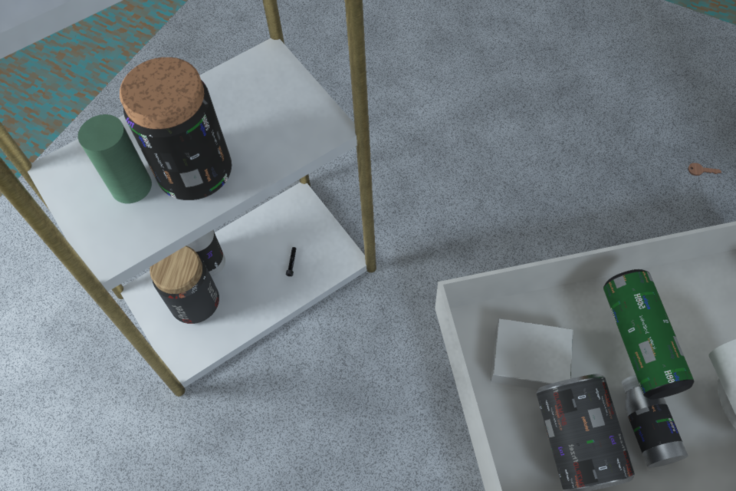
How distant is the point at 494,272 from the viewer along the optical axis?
2.785 ft

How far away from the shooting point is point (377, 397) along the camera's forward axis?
859 millimetres

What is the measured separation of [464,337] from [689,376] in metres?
0.251

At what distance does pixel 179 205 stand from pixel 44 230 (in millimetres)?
150

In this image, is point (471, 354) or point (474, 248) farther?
point (474, 248)

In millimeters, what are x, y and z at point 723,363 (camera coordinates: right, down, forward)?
(375, 124, 780)

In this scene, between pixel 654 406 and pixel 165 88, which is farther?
pixel 654 406

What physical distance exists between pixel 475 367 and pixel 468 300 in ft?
0.271

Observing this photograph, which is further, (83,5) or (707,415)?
(707,415)

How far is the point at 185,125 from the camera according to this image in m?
0.579

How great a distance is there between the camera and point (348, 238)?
3.104 ft

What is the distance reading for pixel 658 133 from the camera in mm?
1028

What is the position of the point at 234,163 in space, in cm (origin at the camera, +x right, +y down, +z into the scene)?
(-12.3, -7.5, 68.3)

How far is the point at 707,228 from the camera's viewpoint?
2.846 feet

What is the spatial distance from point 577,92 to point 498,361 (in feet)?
1.461

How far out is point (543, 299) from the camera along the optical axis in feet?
2.982

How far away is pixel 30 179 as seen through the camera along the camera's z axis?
0.697 metres
